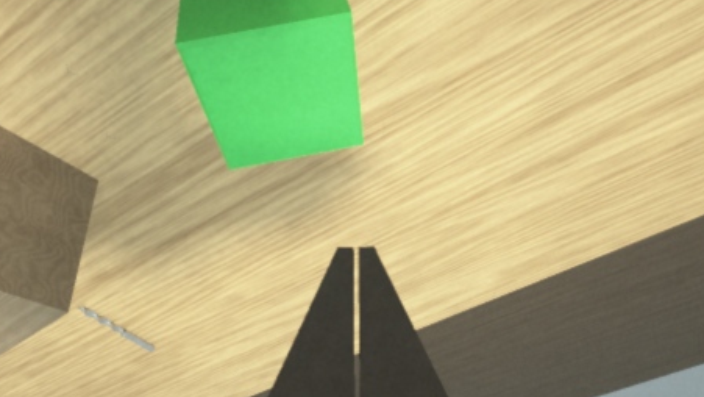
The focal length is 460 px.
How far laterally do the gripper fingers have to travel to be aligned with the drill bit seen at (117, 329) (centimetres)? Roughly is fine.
left: 15 centimetres
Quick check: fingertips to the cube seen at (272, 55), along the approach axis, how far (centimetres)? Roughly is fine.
4 centimetres
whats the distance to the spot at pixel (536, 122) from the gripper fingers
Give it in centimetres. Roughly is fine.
15 centimetres
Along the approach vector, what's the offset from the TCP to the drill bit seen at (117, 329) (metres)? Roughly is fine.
0.12 metres
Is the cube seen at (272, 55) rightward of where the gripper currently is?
no
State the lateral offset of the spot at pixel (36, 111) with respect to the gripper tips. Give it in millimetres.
left: 116 millimetres
